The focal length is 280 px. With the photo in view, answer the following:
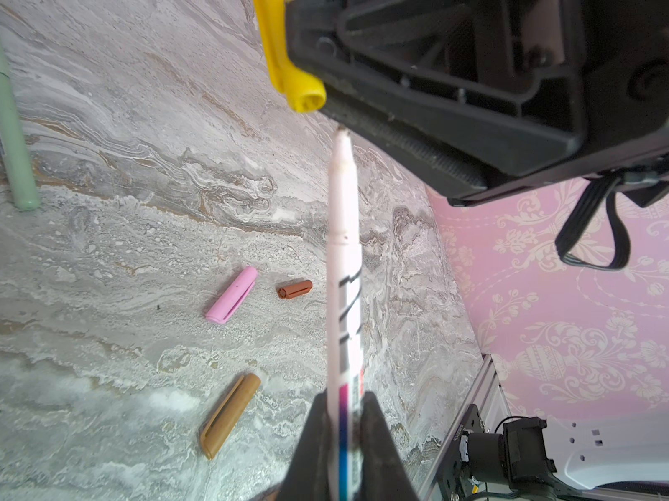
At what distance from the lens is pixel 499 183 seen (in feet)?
0.314

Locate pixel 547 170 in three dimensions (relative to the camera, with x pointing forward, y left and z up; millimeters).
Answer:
(79, -63, 22)

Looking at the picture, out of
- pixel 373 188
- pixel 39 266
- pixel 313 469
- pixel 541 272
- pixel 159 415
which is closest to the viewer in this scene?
pixel 313 469

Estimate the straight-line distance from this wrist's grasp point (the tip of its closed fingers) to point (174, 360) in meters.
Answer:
0.170

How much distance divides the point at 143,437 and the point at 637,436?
0.472m

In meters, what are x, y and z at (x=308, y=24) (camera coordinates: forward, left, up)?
(0.073, 0.007, 0.055)

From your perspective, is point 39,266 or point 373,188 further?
point 373,188

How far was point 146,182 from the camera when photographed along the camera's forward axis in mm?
235

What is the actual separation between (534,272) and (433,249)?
249 millimetres

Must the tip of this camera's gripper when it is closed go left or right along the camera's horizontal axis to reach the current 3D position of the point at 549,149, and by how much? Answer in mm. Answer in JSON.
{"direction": "right", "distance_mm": 54}

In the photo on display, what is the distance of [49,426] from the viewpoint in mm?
162

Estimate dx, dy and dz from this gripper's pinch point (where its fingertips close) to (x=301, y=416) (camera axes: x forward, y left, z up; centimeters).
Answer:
(18.0, 3.4, -9.9)

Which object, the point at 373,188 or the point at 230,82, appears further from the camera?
the point at 373,188

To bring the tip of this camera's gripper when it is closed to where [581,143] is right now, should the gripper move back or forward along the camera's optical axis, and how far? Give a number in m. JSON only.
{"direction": "back", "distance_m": 0.025}

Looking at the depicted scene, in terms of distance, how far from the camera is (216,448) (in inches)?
8.14

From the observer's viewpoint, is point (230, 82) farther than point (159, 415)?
Yes

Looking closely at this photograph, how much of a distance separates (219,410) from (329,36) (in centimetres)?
23.7

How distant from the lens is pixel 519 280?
0.666 metres

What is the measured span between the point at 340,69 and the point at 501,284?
29.75 inches

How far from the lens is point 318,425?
77mm

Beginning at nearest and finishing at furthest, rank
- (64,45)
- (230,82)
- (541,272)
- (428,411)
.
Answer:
1. (64,45)
2. (230,82)
3. (428,411)
4. (541,272)

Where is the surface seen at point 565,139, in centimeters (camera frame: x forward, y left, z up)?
(7.0, -6.0, 2.7)

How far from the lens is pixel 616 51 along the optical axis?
66 mm

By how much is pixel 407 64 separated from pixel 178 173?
0.241 meters

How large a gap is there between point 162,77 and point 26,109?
0.360 feet

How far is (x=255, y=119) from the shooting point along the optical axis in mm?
346

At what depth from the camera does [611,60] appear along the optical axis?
0.211ft
